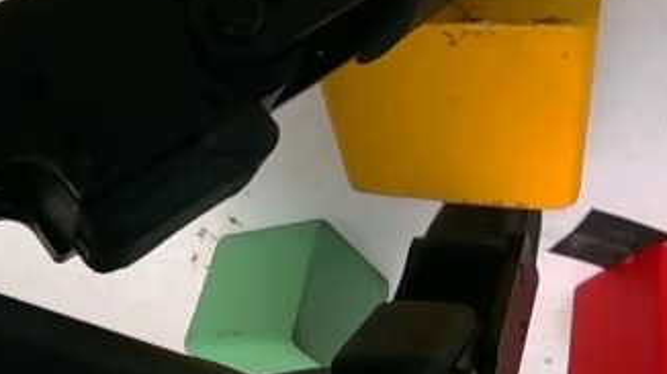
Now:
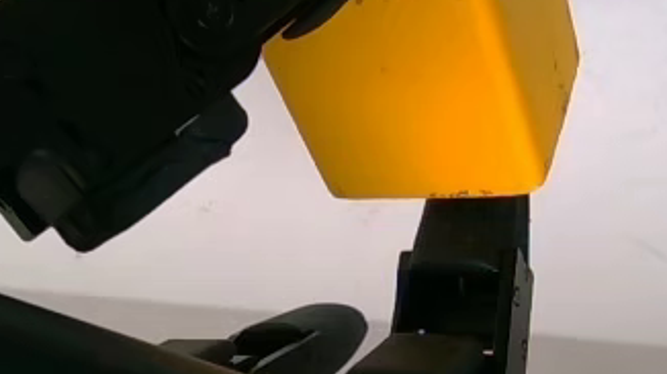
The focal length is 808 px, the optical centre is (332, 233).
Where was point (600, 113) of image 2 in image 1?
out of view
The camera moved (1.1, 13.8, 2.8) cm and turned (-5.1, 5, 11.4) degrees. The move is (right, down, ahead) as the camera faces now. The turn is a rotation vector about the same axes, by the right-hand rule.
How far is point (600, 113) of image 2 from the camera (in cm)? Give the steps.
Same point in image 1: out of view, so can't triangulate
Depth: about 45.3 cm
